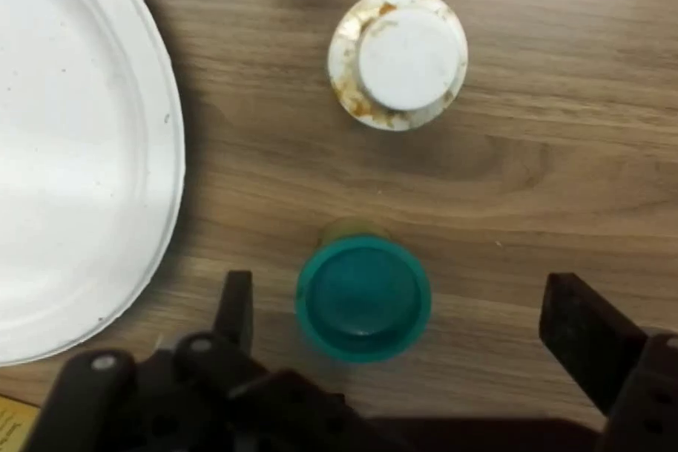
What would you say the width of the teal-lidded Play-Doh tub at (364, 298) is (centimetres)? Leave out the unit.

5.0

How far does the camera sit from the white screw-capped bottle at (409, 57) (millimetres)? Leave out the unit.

141

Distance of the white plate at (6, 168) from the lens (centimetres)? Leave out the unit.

25.1

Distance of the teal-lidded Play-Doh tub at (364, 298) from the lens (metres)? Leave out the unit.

0.205

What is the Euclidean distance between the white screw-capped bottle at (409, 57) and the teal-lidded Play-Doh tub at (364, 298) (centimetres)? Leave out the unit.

9.7

